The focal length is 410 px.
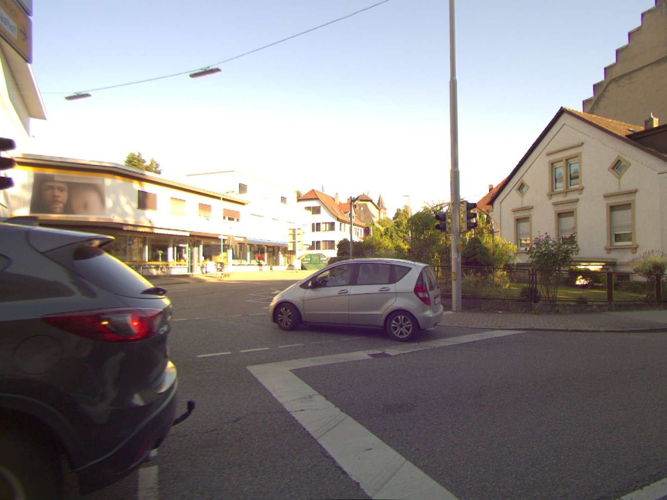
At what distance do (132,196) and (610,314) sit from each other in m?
29.3

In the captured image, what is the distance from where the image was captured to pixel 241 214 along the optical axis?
42203 mm

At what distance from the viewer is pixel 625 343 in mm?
7648

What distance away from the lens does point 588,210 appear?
21205 mm

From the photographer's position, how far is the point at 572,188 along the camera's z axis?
22006mm

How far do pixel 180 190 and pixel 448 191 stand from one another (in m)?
27.8

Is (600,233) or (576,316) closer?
(576,316)

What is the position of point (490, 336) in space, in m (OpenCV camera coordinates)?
(3.34, 1.77, 8.52)

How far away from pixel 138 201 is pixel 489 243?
24320 mm

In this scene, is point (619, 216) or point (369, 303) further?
point (619, 216)

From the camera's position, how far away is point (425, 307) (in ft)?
25.3

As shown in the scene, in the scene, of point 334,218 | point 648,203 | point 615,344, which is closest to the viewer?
point 615,344

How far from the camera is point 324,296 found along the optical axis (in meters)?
8.46

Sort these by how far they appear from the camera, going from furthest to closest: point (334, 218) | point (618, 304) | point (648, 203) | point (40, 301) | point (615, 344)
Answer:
point (334, 218) > point (648, 203) > point (618, 304) > point (615, 344) > point (40, 301)

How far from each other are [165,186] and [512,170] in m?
25.5

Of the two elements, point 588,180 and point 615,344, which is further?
point 588,180

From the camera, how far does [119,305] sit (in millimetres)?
2273

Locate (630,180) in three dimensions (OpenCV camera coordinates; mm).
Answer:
(14570, -3267, 19148)

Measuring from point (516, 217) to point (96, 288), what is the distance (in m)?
27.1

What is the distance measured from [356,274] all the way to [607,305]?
8816 mm

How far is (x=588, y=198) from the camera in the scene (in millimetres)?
21141

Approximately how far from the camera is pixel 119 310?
89.9 inches

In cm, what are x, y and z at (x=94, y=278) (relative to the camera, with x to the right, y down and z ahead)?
(-127, 14, 228)
